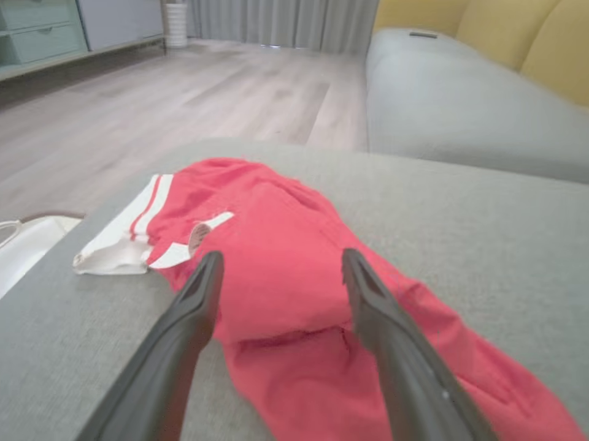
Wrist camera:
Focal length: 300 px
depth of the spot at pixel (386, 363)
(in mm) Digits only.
68
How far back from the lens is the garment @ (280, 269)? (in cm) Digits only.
13.7
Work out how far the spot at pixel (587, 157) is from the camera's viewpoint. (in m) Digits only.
0.575
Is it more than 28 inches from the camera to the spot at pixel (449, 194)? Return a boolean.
False
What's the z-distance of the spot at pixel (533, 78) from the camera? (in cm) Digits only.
126.7
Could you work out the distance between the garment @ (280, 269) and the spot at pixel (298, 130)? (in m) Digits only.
1.402
